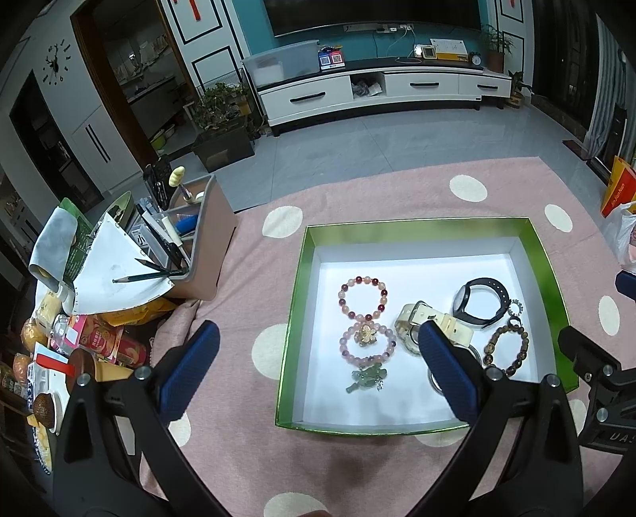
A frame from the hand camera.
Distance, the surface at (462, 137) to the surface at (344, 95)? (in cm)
82.8
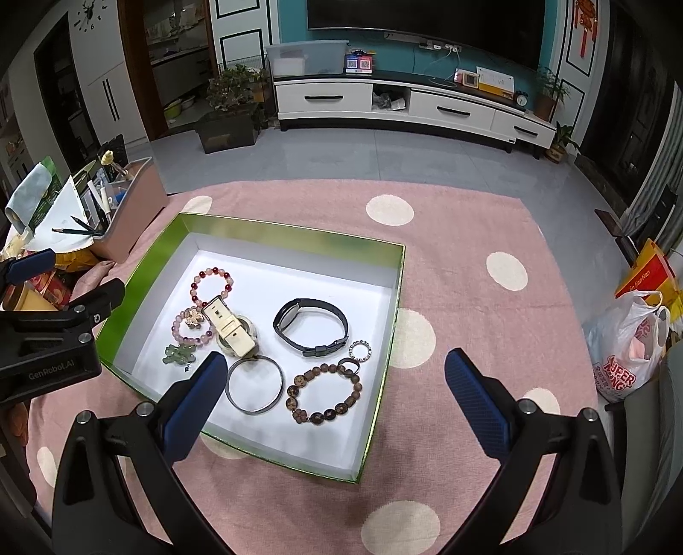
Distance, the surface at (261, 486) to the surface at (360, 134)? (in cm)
175.9
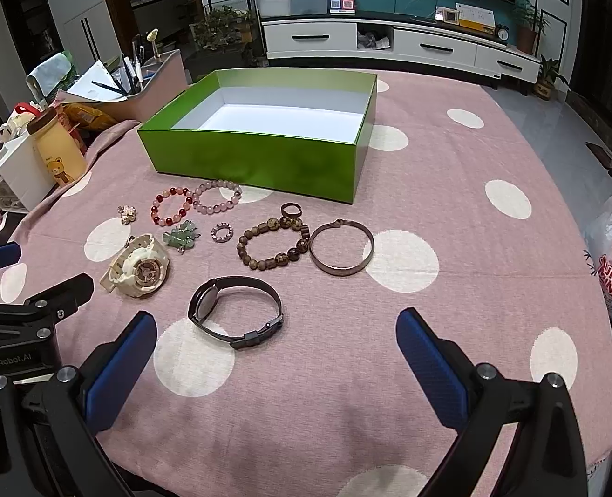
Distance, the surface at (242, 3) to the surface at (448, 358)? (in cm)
234.1
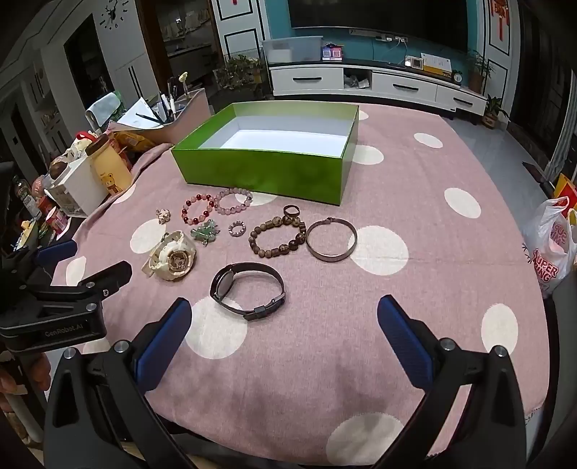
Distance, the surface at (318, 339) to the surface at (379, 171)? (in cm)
27.2
